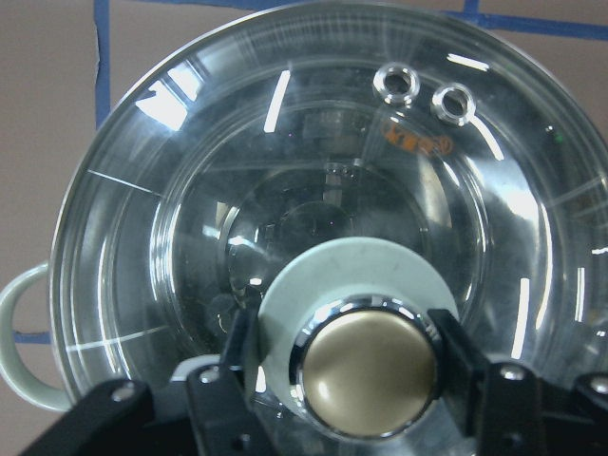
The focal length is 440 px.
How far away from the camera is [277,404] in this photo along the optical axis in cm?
9.0

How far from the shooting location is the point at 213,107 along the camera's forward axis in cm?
20.1

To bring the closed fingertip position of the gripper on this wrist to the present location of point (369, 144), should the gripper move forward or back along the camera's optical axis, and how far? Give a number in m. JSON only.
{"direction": "forward", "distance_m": 0.061}

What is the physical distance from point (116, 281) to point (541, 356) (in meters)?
0.196

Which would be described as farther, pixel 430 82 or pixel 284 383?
pixel 430 82

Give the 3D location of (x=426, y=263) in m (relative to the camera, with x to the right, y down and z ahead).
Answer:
(0.040, 0.013, 0.154)

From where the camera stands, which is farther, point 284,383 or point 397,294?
point 397,294

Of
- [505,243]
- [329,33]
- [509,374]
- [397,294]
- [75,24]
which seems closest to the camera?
[509,374]

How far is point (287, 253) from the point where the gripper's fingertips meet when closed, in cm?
9.9

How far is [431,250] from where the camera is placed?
9.64 inches

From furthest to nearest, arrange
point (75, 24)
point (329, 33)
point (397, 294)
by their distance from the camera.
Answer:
point (75, 24) → point (329, 33) → point (397, 294)

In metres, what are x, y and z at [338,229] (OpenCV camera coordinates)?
(0.014, 0.002, 0.237)

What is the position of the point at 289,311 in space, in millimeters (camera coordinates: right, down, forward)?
(-7, 28, 146)

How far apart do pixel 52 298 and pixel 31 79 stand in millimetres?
187

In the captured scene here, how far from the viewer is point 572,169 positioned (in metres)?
0.190

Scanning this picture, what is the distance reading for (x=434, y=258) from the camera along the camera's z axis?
0.805ft

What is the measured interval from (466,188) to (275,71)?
10.6 cm

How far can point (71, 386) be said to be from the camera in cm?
18.5

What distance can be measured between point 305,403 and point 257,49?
14.5cm

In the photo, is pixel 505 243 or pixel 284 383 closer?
pixel 284 383

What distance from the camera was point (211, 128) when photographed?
0.676 feet

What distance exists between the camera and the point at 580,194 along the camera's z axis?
0.191 metres

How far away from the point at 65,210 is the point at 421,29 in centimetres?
16.4

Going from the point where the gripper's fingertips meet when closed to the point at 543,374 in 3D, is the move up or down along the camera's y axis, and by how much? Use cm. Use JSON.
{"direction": "down", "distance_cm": 2.9}

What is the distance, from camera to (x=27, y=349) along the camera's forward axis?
0.322 m

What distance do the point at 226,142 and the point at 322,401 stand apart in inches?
5.21

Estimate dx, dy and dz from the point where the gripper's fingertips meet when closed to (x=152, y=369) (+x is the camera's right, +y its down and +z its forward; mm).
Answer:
(-86, 28, 49)
